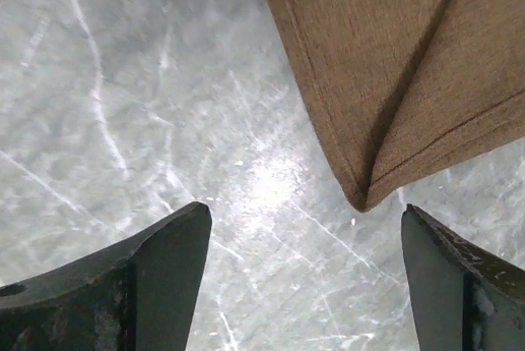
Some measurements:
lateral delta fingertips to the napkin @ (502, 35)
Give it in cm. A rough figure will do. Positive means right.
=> +10
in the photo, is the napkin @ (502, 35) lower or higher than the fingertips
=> higher
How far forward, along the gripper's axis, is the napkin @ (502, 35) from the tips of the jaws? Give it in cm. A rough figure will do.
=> 11
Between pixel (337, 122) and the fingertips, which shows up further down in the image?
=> the fingertips
